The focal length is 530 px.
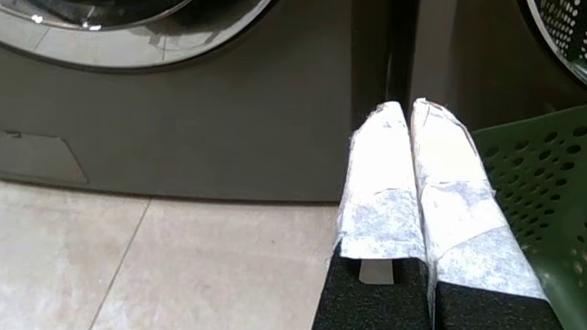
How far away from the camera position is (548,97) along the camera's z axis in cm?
57.0

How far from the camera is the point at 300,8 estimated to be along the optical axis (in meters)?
0.577

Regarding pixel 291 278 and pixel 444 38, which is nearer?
pixel 444 38

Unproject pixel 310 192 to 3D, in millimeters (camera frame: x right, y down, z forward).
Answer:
(29, 43, 840)

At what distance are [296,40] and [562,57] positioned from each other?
0.964ft

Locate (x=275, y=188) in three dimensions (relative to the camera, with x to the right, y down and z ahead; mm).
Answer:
(-26, 36, 841)

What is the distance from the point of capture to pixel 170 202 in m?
0.909

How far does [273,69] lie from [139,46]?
0.157m

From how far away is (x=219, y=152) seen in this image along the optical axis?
0.789 m

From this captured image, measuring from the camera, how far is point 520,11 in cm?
49.5

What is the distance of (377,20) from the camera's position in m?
0.596

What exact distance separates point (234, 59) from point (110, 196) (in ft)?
1.328

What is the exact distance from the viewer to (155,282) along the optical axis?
82.1 cm

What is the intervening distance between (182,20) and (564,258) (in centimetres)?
60.7

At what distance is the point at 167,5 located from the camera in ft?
1.961

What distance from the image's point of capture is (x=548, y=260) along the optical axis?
2.444 ft

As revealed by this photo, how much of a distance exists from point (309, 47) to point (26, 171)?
0.552 m

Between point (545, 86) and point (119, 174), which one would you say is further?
point (119, 174)

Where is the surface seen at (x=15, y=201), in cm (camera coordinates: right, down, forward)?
(-45.2, 5.9, 93.9)

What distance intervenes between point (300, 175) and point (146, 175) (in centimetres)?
24.3
